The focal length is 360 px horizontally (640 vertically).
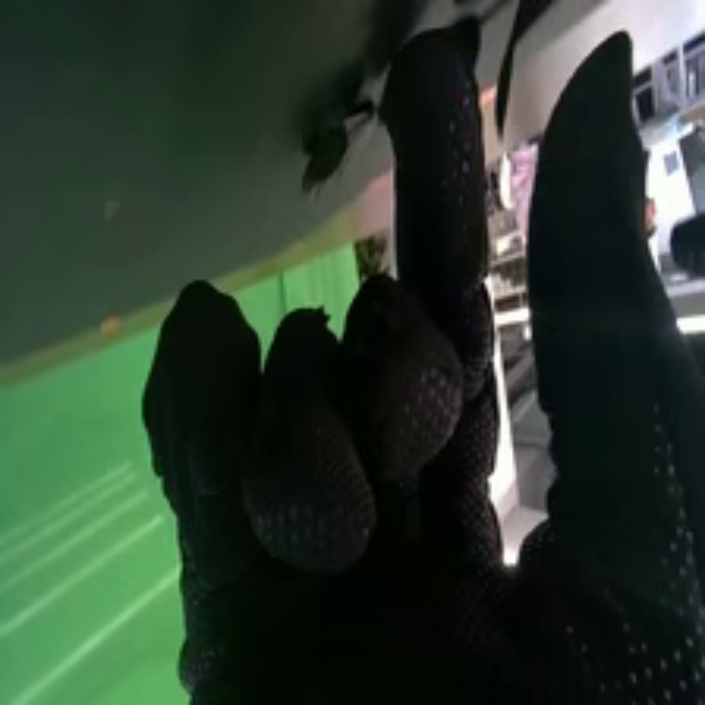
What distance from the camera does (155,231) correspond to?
0.157 meters

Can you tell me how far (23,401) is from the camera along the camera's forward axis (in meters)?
0.867

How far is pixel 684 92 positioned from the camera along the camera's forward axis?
2211 mm

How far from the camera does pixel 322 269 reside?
1.327 m
